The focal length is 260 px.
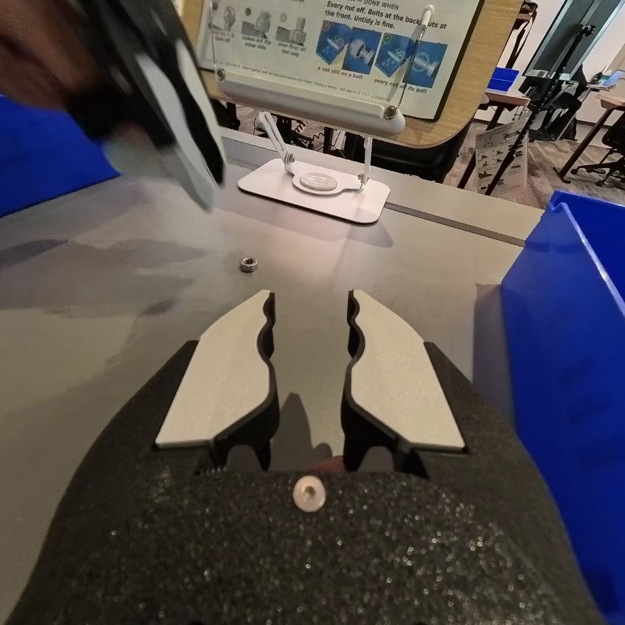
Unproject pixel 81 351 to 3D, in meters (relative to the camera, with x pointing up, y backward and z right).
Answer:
(-0.029, -0.193, -0.170)

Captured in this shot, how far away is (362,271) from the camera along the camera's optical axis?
0.297 m

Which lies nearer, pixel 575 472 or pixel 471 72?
pixel 575 472

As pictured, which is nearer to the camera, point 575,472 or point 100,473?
point 100,473

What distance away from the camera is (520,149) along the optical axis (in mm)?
1732

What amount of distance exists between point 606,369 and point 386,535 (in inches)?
6.07

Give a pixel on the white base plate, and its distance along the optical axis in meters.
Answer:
[314, 192], 0.406 meters

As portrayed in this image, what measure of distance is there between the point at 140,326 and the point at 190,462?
0.193m

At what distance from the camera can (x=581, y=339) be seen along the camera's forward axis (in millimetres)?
149

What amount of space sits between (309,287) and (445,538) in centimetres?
23.5

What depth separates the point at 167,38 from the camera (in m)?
0.162

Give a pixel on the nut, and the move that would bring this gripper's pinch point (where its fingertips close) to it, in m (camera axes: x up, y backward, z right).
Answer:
(249, 263), offset (0.043, -0.139, -0.068)

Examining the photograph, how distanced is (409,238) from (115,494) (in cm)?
37.9

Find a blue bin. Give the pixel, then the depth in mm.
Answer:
(568, 355), 156 mm

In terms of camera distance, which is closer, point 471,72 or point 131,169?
point 131,169

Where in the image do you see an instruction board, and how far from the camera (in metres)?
(338, 54), 0.269 metres

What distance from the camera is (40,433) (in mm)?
154

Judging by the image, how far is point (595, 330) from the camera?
5.50 inches

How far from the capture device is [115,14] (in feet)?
0.413

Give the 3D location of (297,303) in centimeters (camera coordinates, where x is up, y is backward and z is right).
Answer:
(0.9, -25.2, -1.5)

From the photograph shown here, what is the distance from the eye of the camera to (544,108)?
3.668 meters
